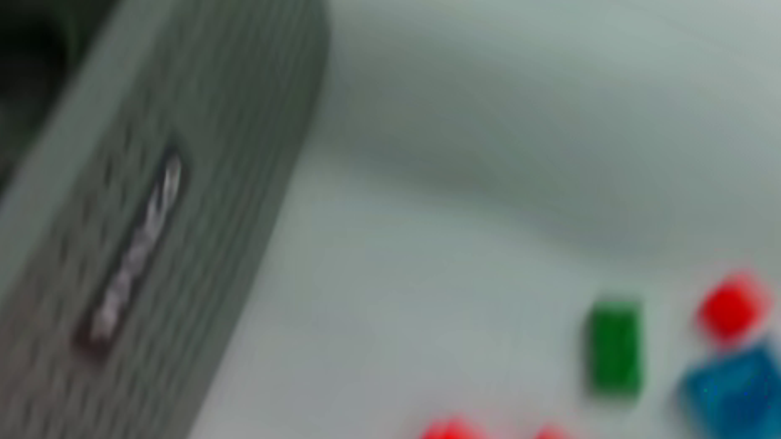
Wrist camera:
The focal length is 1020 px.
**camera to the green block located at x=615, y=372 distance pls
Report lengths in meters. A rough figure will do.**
0.32 m

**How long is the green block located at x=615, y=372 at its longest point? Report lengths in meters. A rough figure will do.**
0.03 m

